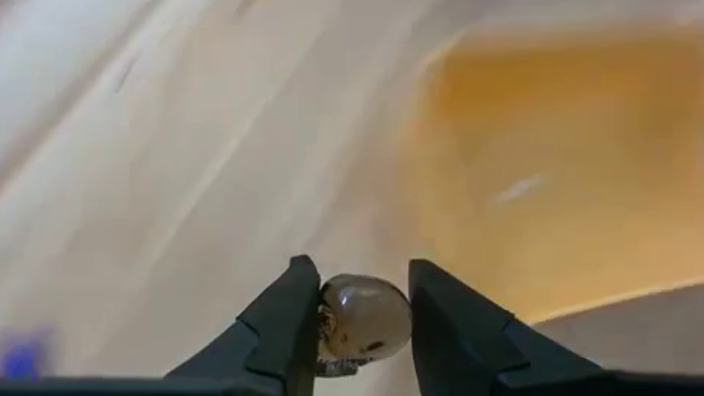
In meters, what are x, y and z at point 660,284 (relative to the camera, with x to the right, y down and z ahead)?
(0.176, 0.049, 0.285)

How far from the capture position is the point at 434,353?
0.08m

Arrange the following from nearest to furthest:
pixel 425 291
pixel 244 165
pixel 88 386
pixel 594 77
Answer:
pixel 88 386
pixel 425 291
pixel 244 165
pixel 594 77

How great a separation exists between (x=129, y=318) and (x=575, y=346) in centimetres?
26.0

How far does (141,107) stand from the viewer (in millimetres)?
273

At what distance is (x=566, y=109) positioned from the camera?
1.109ft

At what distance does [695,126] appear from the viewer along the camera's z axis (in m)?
0.30

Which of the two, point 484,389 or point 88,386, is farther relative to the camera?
point 484,389

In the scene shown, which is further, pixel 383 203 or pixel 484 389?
pixel 383 203

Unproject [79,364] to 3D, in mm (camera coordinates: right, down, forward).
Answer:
(-140, 85, 236)

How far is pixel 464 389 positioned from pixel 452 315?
0.01m

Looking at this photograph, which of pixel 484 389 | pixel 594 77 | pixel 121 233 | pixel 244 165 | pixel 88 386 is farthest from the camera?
pixel 594 77

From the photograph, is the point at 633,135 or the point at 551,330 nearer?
the point at 551,330

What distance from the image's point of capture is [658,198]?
0.33m

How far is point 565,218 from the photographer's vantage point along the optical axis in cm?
32.2

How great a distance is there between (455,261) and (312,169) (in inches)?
4.06

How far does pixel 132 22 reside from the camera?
11.11 inches

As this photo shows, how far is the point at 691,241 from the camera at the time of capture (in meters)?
0.31

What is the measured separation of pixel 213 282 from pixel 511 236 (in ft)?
0.61

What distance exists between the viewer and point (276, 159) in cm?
28.6

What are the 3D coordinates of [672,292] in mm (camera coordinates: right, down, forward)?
(207, 62, 324)

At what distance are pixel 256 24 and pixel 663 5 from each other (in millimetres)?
317

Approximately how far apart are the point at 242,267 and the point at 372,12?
0.621 ft
